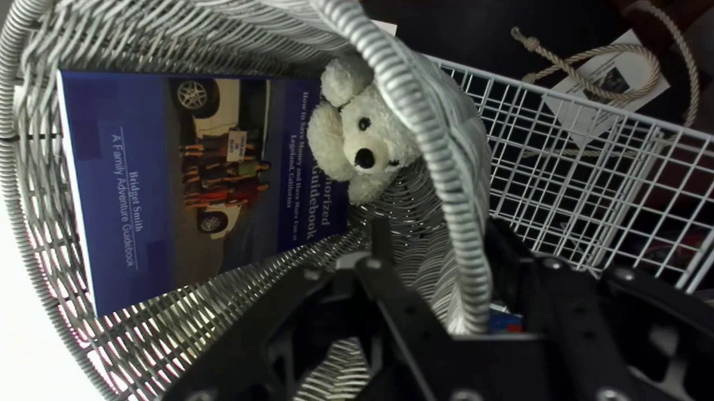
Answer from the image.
Question: What's the distance from my viewpoint to the spot at pixel x=416, y=367? A rough figure will do.
Answer: 8 centimeters

Question: Who's farther from the camera here, the spot at pixel x=373, y=254 or the spot at pixel x=290, y=306?
Answer: the spot at pixel x=373, y=254

Question: Based on this photo, what's the distance between the spot at pixel x=416, y=367 and the spot at pixel x=373, y=254? A rough figure will do.
Answer: 6 centimeters

Question: Which is nearer to us in this shot, the spot at pixel x=467, y=357 or the spot at pixel x=307, y=367?
Answer: the spot at pixel x=467, y=357

Question: Range to the spot at pixel x=575, y=355? A rough figure will do.
Answer: 8 centimeters

